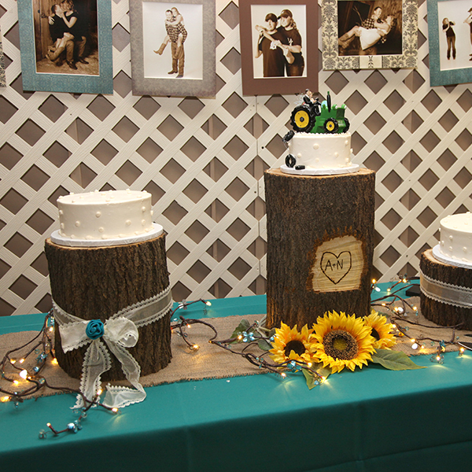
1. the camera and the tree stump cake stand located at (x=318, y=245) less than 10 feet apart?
yes
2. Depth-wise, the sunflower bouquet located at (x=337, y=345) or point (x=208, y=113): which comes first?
Pretty sure it's the sunflower bouquet located at (x=337, y=345).
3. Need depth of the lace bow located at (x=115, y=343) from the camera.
Its depth is about 5.7 feet.
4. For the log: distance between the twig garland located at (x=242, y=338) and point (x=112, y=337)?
About 1.2 feet apart.
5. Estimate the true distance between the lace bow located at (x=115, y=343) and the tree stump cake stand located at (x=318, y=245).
About 1.8 feet.
